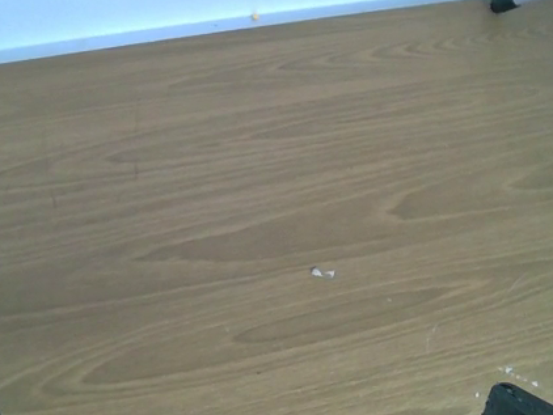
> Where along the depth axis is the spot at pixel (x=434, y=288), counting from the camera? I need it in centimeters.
The spot at pixel (x=434, y=288) sits about 37.1 cm away.
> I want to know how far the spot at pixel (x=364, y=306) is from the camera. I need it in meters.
Roughly 0.355 m.
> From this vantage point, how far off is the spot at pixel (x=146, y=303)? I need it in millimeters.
Its depth is about 332 mm.
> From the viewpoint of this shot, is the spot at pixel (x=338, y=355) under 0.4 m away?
yes
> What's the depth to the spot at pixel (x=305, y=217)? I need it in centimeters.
Looks like 38.7 cm.
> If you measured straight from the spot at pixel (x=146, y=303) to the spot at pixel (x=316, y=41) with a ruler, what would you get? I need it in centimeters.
Around 30.2 cm.
